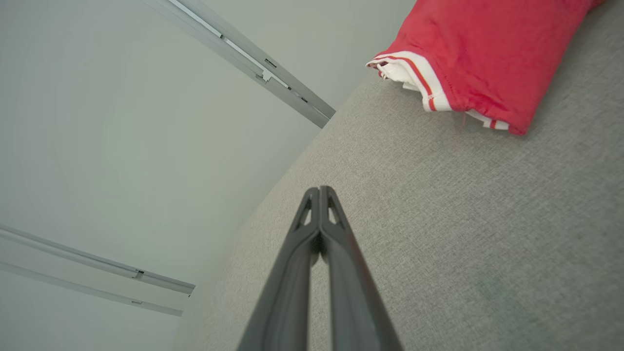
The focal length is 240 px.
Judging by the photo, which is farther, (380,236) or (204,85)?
(204,85)

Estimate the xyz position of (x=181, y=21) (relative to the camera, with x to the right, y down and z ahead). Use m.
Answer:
(-0.327, -0.382, 0.586)

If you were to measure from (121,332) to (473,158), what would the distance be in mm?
1273

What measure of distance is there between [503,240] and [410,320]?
80mm

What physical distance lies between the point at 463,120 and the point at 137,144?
2.843 feet

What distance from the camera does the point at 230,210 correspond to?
92.1 centimetres

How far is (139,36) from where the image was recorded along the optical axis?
59.2cm

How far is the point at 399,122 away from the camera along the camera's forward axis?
264 millimetres

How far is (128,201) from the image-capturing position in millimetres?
845

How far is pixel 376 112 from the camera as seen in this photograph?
0.314m

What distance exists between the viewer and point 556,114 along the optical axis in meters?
0.150

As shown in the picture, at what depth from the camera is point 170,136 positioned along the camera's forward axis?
29.21 inches

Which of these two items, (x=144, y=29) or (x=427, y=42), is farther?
(x=144, y=29)

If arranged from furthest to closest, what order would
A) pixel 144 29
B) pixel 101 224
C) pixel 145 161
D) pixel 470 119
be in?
pixel 101 224 > pixel 145 161 > pixel 144 29 > pixel 470 119

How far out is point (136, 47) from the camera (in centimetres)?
60.4

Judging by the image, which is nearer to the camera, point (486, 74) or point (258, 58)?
point (486, 74)

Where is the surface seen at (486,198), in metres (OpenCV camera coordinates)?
(0.117, 0.016, 0.160)

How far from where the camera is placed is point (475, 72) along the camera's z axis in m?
0.168

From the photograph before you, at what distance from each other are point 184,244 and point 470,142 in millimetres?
1085

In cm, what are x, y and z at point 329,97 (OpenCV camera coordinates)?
(5.2, -23.5, 73.2)

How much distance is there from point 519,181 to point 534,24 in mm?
103

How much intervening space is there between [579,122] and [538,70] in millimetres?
40

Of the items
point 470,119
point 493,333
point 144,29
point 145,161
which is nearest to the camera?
point 493,333
